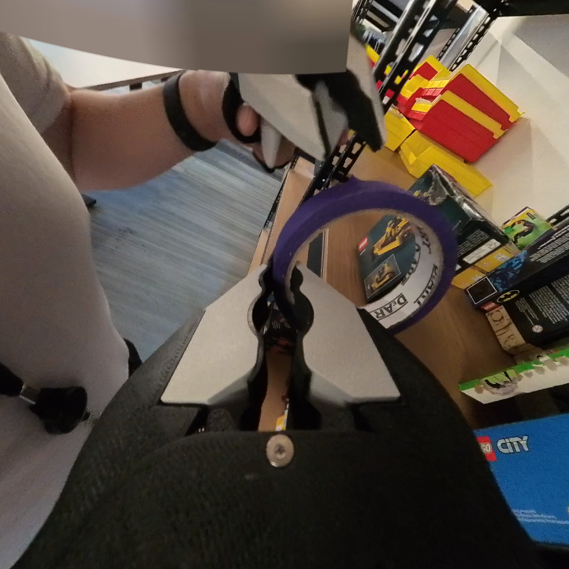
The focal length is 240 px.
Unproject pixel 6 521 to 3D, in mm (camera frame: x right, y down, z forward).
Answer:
(-185, 157, 158)

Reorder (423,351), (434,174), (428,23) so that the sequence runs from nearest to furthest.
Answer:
(434,174)
(423,351)
(428,23)

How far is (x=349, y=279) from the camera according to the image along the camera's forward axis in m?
0.326

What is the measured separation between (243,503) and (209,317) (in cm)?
6.0

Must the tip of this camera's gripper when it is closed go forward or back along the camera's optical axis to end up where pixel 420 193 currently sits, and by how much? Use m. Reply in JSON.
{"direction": "forward", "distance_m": 0.134}

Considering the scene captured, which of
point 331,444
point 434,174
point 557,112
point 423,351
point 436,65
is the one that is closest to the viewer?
point 331,444

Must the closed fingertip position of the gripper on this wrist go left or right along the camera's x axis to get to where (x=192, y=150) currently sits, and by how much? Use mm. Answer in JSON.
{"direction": "left", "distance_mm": 104}

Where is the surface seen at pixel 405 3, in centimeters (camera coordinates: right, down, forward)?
(101.5, -236.5, 200.6)

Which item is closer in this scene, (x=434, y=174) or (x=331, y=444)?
(x=331, y=444)

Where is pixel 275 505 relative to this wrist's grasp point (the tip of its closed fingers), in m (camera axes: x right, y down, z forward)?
(0.000, 0.053, -0.110)

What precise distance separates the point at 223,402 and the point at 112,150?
344 millimetres

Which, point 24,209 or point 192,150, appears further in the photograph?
point 192,150

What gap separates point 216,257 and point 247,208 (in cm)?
80.2

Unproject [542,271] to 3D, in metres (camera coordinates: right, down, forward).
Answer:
(0.382, -0.019, 0.354)

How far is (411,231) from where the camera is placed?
0.274 metres

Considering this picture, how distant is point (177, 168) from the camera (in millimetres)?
2317

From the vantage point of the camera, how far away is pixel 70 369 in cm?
18.5

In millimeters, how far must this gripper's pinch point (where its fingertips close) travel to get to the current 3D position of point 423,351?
247

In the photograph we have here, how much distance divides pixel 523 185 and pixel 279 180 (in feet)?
8.617

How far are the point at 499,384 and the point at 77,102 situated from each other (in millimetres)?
566

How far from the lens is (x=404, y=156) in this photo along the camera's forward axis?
0.962 meters

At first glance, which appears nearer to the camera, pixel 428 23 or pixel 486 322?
pixel 428 23

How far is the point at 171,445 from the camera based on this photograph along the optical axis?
0.051 metres

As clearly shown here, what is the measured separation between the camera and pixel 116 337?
0.273 metres

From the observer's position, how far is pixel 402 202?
10.6 centimetres

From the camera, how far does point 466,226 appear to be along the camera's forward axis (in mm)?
213

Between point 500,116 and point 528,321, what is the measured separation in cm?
89.7
